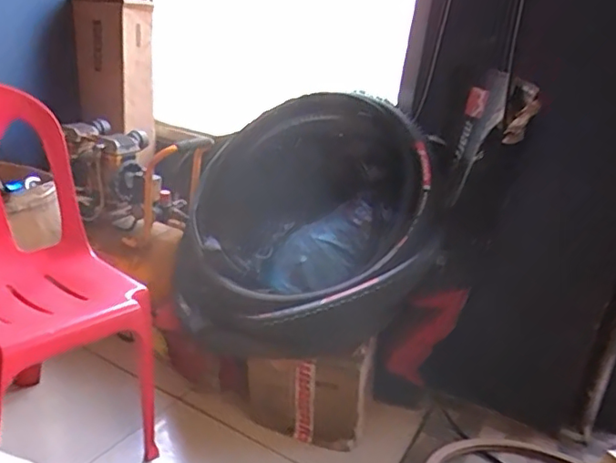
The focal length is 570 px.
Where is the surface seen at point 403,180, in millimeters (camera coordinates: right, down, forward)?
(230, -122, 1373)

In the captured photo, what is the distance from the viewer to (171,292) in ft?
5.275

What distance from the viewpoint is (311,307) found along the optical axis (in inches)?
48.89

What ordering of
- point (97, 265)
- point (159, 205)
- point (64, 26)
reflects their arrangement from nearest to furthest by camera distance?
point (97, 265), point (159, 205), point (64, 26)

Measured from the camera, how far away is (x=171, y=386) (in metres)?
1.532

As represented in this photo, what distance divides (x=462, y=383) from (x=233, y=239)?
82.8cm

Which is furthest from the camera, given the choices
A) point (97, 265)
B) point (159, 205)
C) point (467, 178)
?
point (159, 205)

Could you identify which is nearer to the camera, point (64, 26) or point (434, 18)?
point (434, 18)

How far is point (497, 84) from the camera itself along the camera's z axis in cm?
129.6

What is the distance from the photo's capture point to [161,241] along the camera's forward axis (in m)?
1.690

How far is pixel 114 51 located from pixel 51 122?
2.074 feet

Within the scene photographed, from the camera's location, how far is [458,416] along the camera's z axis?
4.945 ft

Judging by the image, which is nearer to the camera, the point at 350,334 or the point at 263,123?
the point at 350,334

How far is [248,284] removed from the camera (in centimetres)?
142.2

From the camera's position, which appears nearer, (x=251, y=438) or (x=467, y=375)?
(x=251, y=438)

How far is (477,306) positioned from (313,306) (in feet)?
1.915

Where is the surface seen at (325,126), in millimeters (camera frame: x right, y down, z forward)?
(49, -292, 1575)

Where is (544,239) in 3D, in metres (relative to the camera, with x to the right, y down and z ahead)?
(0.529, 0.017, 1.270)

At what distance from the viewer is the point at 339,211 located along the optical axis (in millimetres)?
1505

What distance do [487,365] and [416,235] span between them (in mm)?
639

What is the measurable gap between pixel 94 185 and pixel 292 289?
716 millimetres

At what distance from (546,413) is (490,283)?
446 millimetres

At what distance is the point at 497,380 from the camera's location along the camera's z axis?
5.500 ft
